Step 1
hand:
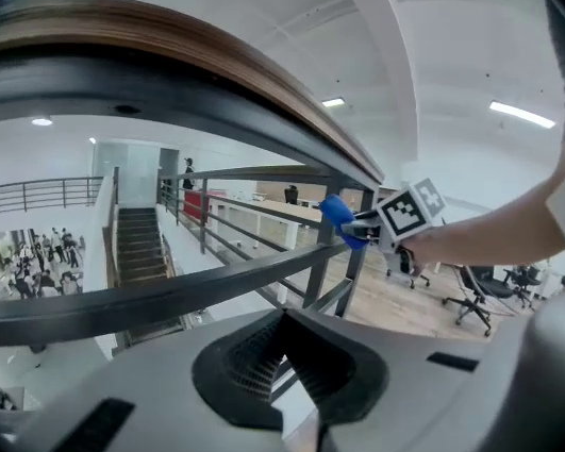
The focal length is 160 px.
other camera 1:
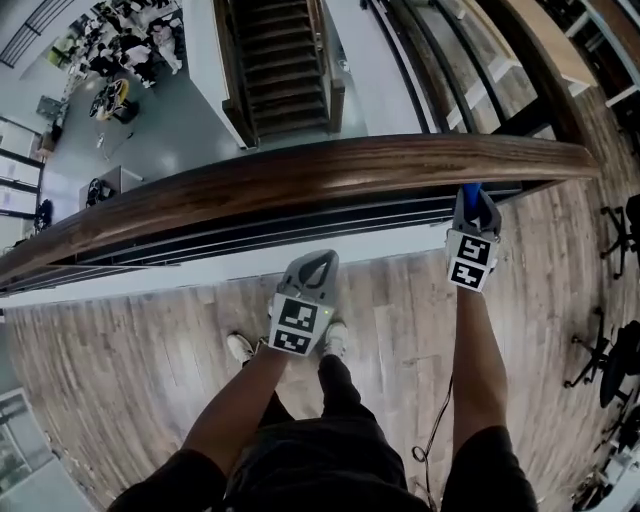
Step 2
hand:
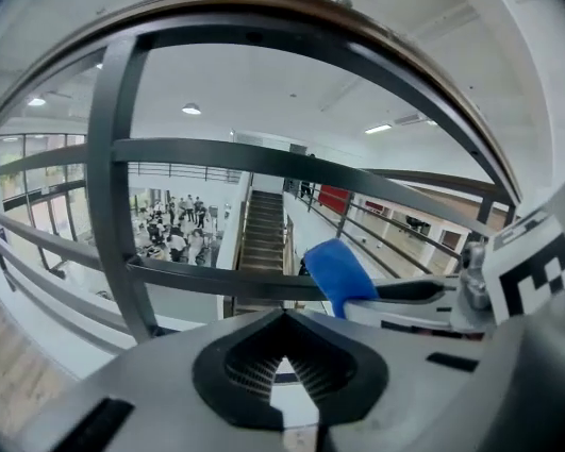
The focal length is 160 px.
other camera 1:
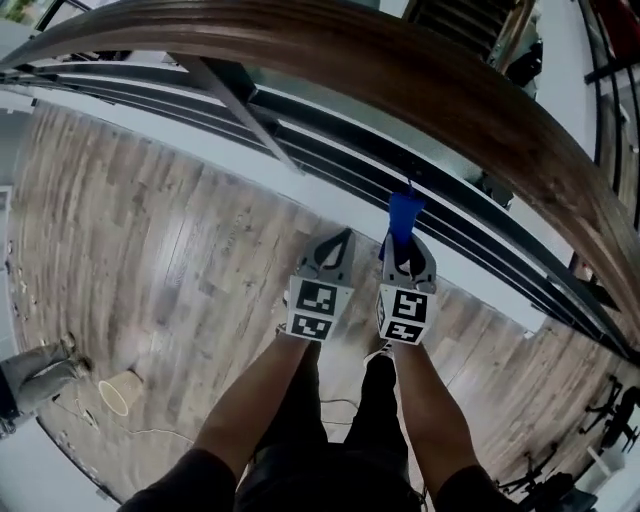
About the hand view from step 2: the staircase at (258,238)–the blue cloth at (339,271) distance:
4.70 m
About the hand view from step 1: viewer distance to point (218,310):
1.28 m
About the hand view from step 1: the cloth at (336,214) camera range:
0.36 m
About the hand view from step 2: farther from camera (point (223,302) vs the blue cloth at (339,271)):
Point (223,302)
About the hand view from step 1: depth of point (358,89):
2.61 m
